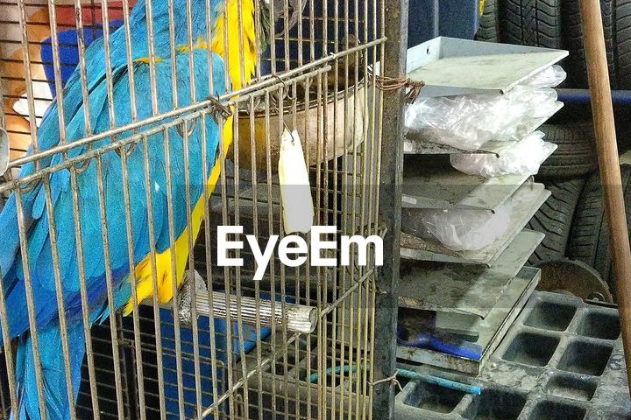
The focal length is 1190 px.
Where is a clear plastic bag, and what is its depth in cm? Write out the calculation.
Location: (478, 117)
Edges: (407, 127), (556, 101)
Apparent span = √((556 - 407)² + (127 - 101)²) = 151 px
Actual span ≈ 23.1 cm
Distance from the camera = focal length × actual span / apparent span = 1190 × 23.1 / 151 = 182.0 cm
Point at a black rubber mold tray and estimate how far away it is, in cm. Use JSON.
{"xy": [534, 418], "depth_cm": 173.3}
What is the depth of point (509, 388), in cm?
179.4
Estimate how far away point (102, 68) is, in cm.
121.0
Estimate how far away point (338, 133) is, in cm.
135.0
